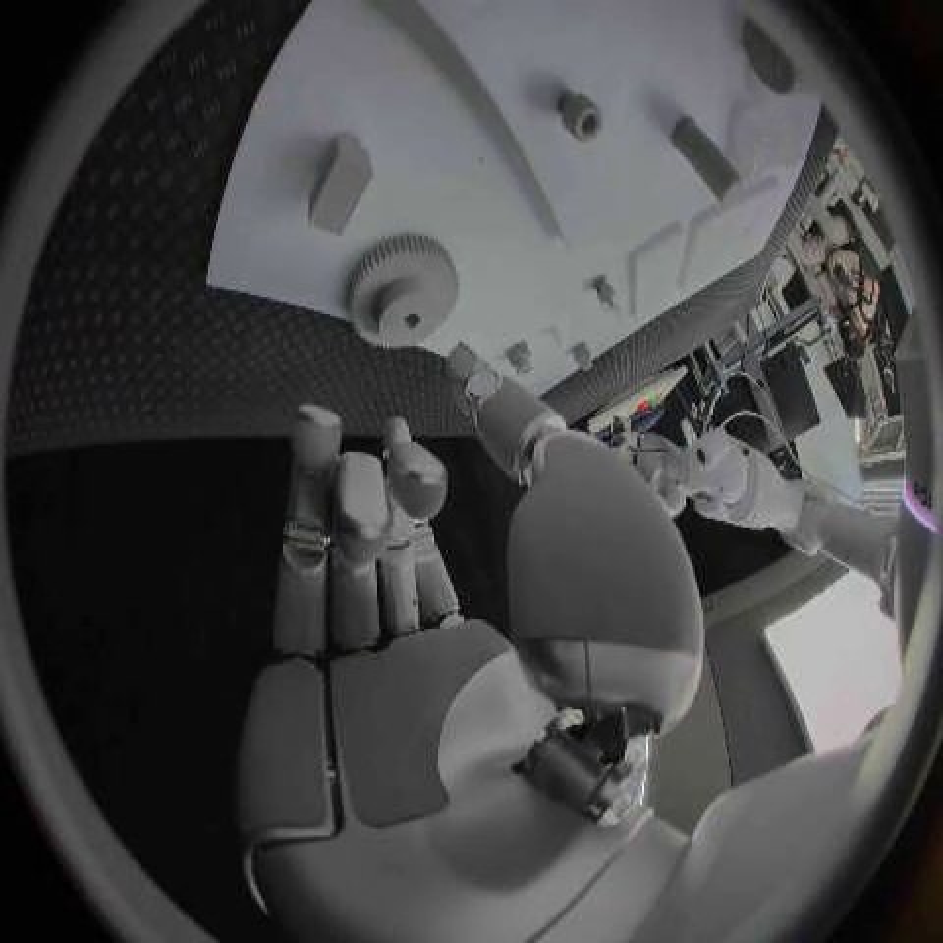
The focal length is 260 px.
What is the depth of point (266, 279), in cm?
8.8
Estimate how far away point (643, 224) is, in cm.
13.0
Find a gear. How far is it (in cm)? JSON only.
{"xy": [401, 289], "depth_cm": 11.0}
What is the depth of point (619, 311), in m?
0.235
